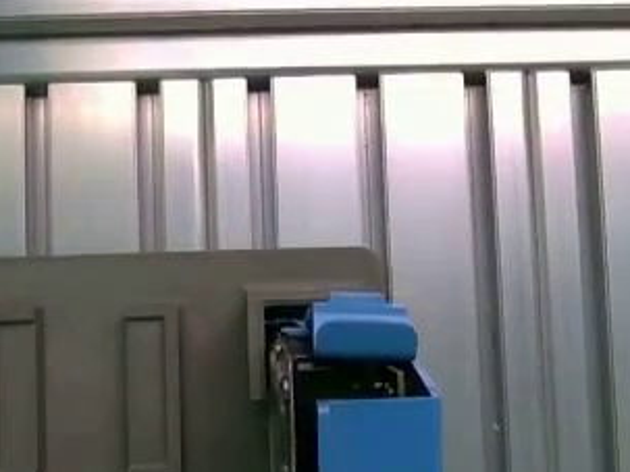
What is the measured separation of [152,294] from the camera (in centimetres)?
28.1

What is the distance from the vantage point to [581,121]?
306 millimetres

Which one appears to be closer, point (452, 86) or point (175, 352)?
point (175, 352)

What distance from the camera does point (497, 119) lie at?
0.991 feet

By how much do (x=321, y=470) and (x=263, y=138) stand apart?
182 millimetres

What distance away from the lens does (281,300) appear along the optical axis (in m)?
0.27

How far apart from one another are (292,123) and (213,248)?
0.05 metres

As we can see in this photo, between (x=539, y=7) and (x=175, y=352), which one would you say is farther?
(x=539, y=7)

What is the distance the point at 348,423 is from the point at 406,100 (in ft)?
0.61

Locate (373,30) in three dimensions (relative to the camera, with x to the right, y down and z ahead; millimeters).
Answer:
(21, -75, 301)

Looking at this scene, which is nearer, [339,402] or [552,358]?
[339,402]

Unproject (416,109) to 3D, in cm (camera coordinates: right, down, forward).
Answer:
(3.7, -4.6, 30.0)

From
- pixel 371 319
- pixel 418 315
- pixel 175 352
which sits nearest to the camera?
pixel 371 319

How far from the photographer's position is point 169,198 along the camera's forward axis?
0.29m

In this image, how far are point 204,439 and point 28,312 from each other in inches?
2.86

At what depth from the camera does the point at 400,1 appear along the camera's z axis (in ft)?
0.98

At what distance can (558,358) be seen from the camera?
11.69 inches

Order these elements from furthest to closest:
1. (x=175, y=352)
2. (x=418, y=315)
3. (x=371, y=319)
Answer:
(x=418, y=315), (x=175, y=352), (x=371, y=319)

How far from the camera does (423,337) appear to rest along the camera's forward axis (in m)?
0.29

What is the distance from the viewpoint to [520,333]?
0.30 m

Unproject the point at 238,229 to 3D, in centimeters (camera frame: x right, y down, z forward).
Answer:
(-2.7, -0.2, 29.2)

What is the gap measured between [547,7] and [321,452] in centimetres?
22.5

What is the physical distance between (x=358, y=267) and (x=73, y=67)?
124mm
